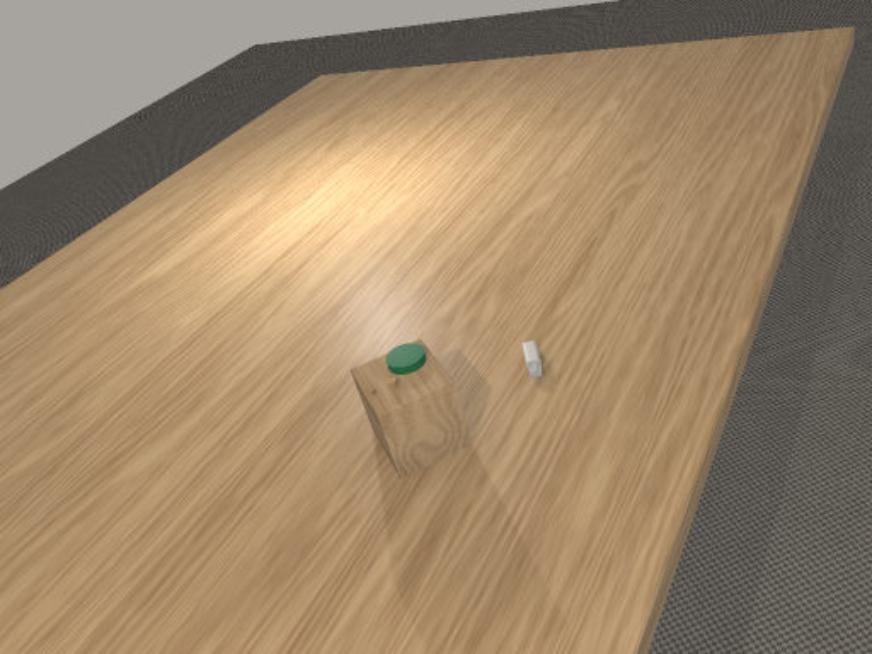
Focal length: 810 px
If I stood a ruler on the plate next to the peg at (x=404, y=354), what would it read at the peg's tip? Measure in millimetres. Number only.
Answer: 9
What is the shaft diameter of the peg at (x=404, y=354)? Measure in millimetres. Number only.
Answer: 37
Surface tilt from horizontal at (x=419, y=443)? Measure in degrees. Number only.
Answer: 90
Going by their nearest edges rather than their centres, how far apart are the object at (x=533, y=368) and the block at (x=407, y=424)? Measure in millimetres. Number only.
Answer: 88
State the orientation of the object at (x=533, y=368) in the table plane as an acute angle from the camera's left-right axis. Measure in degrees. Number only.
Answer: 88
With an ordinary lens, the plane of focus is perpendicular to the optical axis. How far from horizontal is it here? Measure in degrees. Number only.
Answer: 58
